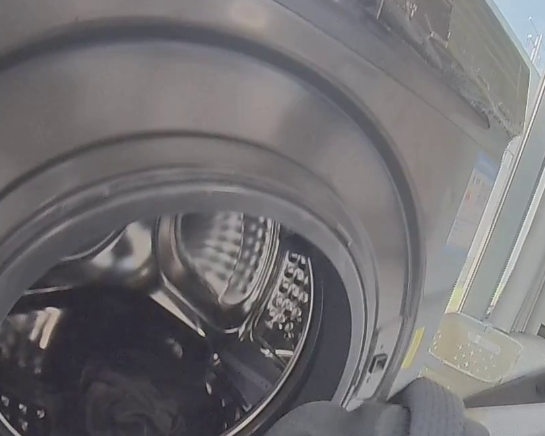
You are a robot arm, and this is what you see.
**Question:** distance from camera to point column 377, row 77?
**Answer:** roughly 218 millimetres

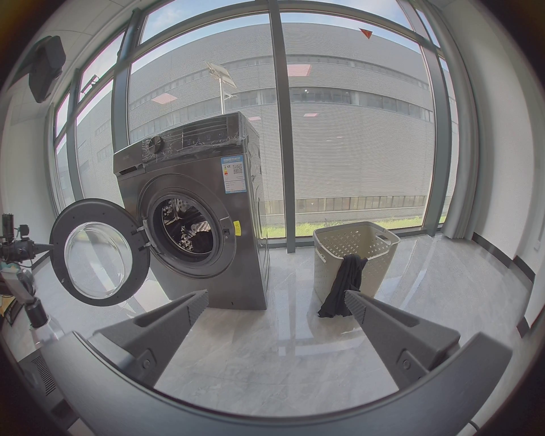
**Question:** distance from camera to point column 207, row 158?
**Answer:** roughly 407 millimetres

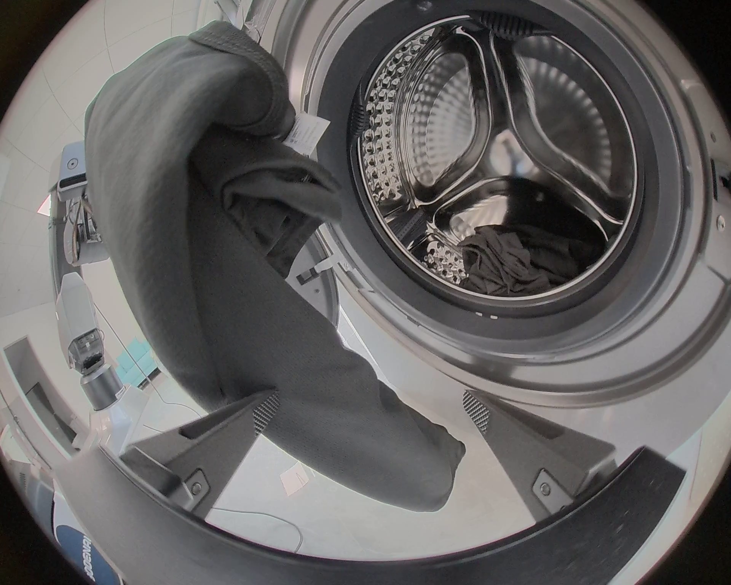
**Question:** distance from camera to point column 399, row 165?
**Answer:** roughly 412 millimetres

